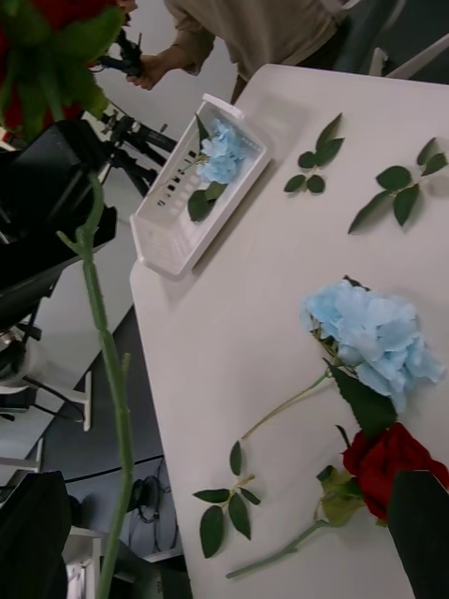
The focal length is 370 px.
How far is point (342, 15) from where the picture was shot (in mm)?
1155

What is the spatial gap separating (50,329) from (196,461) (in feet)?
9.120

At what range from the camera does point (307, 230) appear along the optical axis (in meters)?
0.596

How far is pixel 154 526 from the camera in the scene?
72.69 inches

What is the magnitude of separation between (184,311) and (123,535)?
182.4 centimetres

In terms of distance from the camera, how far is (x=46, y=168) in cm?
17.5

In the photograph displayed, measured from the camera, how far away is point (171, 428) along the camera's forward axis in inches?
27.49

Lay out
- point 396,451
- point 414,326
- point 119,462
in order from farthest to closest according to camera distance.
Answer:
1. point 119,462
2. point 414,326
3. point 396,451

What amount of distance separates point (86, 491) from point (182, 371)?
2.382 metres

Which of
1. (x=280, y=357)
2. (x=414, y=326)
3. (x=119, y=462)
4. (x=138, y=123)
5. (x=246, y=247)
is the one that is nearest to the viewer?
(x=414, y=326)

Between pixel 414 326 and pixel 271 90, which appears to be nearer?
pixel 414 326

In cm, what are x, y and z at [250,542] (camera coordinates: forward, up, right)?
(46.5, -30.9, 3.9)

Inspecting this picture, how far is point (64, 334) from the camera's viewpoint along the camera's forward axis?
10.182ft

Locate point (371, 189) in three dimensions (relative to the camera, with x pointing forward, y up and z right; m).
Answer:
(0.519, 0.158, 0.216)

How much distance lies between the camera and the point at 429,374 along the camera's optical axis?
366 millimetres

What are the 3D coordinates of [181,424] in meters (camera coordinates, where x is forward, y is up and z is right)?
(0.677, -0.228, -0.071)

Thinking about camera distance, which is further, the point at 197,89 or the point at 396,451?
the point at 197,89

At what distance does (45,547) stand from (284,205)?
647mm

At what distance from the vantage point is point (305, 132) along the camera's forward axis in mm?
699

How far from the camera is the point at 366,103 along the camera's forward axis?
0.591 metres

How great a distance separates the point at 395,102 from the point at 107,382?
2.895 m

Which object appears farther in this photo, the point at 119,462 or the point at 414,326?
the point at 119,462

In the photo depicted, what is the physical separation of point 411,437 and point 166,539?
1777mm
